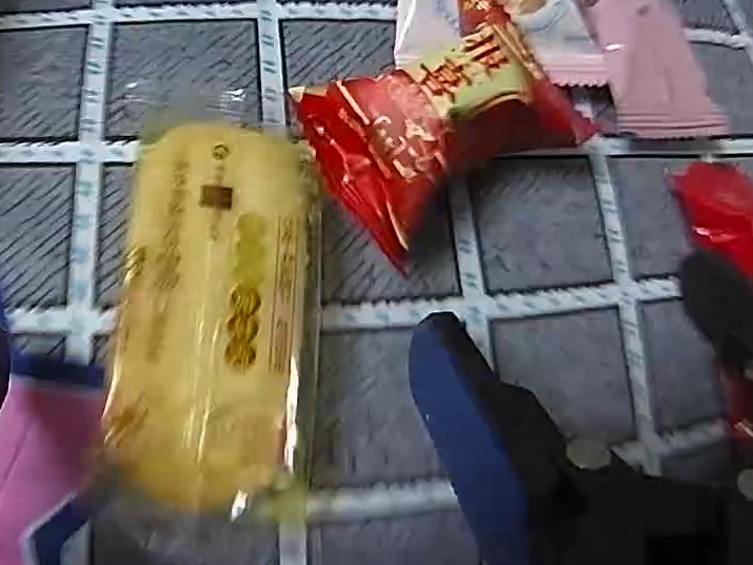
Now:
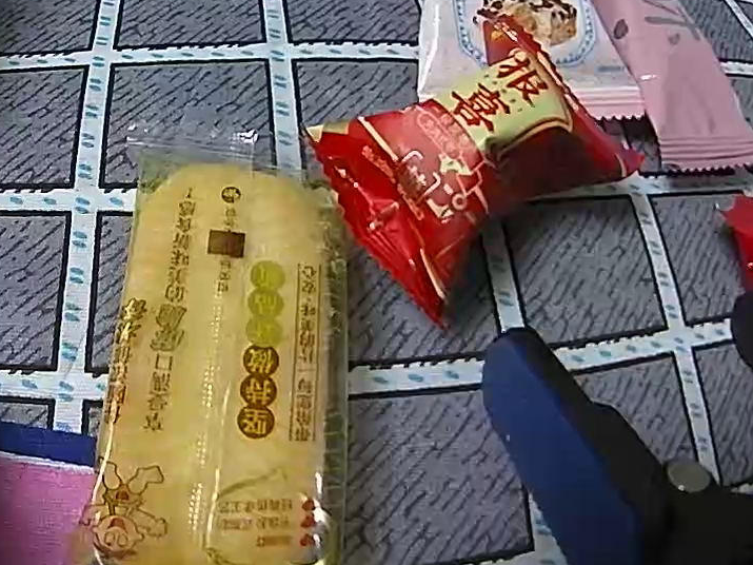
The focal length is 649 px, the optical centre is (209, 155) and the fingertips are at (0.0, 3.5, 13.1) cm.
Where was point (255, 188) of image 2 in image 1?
[242, 145]
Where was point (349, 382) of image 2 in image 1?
[322, 319]
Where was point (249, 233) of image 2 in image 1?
[236, 187]
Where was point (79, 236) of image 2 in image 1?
[85, 186]
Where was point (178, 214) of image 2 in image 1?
[174, 170]
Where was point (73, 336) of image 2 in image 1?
[81, 277]
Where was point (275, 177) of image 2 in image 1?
[260, 134]
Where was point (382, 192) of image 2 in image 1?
[355, 150]
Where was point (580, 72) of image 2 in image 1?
[548, 40]
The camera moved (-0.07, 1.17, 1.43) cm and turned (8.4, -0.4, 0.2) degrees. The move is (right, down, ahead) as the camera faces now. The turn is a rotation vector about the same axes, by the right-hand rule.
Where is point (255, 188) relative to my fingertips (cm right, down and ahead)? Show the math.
Match in image 1: (242, 145)
Lens distortion: small
Corrected for the turn = (242, 145) rotated by (-8.4, 0.4, -0.2) degrees = (247, 241)
Parallax in y = 241 − 188 = 53 px
Pixels from centre = 241 − 155 = 86 px
Depth = (focal length × move down − pixels from centre × move ahead) / parallax = (649 × 1.17 − 86 × 1.43) / 53 = (759.33 − 122.98) / 53 = 636.35 / 53 = 12.0 cm
Right of the camera = (x − centre x) × depth / focal length = (255 − 209) × 12.0 / 649 = 0.9 cm
Down from the camera = (y − centre y) × depth / focal length = (188 − 155) × 12.0 / 649 = 0.6 cm
From the fingertips = (right, down, depth) − fingertips = (0.9, 0.6, 12.0) − (0.0, 3.5, 13.1) = (0.9, -2.9, -1.1) cm
Would closing now pinch that exact spot? no
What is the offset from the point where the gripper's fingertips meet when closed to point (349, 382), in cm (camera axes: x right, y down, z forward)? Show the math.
Match in image 1: (322, 319)
Lens distortion: too large to triangulate
Depth by eye ≈ 10.9 cm
Right of the camera ≈ 2.5 cm
Down from the camera ≈ 4.0 cm
From the fingertips = (right, down, depth) − fingertips = (2.5, 4.0, 10.9) − (0.0, 3.5, 13.1) = (2.5, 0.5, -2.2) cm
Would closing now pinch that exact spot? maybe
